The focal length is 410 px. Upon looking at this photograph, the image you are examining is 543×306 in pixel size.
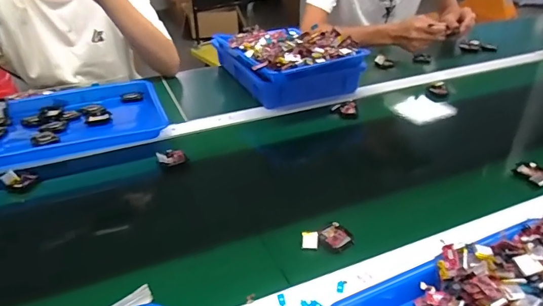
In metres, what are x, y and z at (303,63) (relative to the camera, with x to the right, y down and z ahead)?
(0.060, -0.168, 0.762)

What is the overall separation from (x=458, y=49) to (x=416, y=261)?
84.9cm

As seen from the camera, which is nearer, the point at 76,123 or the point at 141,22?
the point at 76,123

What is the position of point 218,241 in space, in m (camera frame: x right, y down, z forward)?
(-0.137, 0.227, 1.045)

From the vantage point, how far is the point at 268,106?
0.816 meters

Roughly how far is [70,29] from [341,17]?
0.757 meters

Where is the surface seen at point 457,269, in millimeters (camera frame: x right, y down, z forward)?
(191, 120, 418)

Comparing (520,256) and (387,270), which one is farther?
(387,270)

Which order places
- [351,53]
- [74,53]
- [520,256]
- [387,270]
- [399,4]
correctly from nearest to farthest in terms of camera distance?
[520,256] → [387,270] → [351,53] → [74,53] → [399,4]

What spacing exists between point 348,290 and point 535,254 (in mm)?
193

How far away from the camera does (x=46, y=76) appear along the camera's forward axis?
0.976 meters

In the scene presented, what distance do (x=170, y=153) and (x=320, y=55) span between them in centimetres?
34.5

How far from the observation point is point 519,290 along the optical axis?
378mm

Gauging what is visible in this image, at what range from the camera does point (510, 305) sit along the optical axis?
37.1 centimetres

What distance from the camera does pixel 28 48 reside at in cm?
94.3

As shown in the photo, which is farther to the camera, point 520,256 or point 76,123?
point 76,123

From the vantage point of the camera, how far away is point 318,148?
85.8cm

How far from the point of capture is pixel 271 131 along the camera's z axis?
0.877 m

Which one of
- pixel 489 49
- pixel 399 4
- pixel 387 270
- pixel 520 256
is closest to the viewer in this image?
pixel 520 256

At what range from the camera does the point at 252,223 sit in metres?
1.061

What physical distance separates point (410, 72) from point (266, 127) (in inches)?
18.28

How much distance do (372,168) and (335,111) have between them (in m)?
0.626

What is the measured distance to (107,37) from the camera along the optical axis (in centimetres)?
99.5
